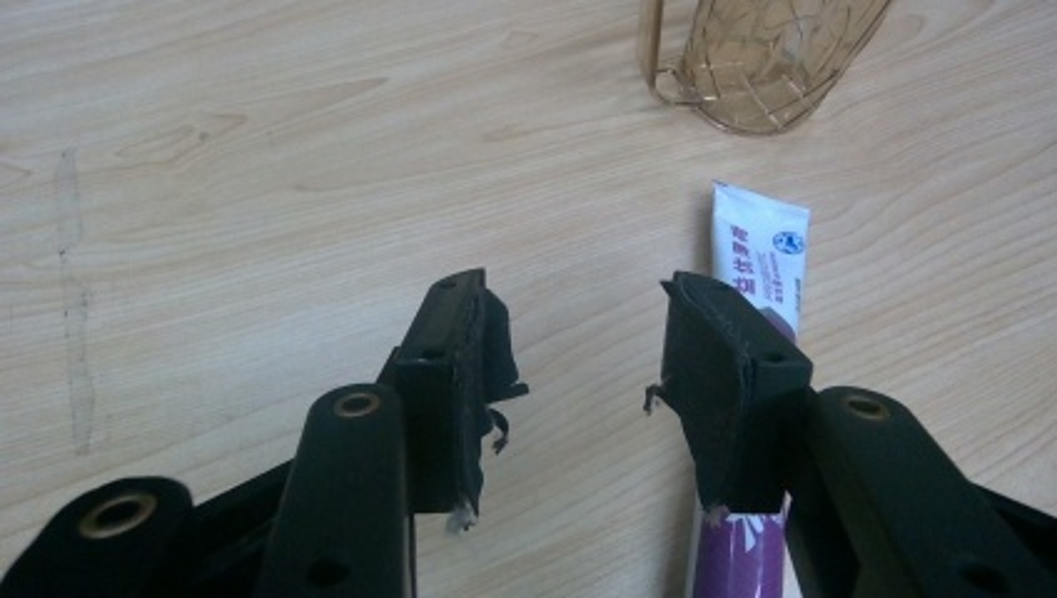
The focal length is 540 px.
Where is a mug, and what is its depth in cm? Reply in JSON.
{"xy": [759, 61], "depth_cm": 23.0}
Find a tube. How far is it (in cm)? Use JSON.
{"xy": [754, 282], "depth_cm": 21.0}
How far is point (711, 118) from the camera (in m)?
0.264
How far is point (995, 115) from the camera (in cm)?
27.2
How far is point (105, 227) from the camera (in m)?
0.238
